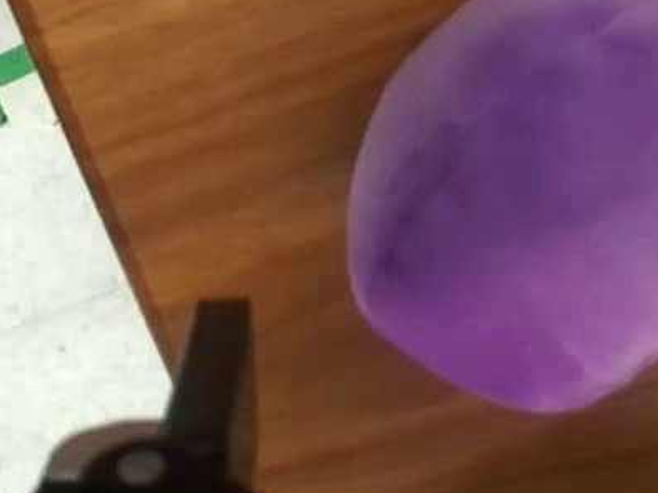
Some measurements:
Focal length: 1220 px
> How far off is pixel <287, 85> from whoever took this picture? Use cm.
20.5 cm.
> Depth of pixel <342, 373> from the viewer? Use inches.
8.7 in.
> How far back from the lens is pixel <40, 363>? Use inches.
39.4 in.
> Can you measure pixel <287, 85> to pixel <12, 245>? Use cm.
80.0 cm.
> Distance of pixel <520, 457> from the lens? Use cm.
22.7 cm.
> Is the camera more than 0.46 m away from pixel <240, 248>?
No.
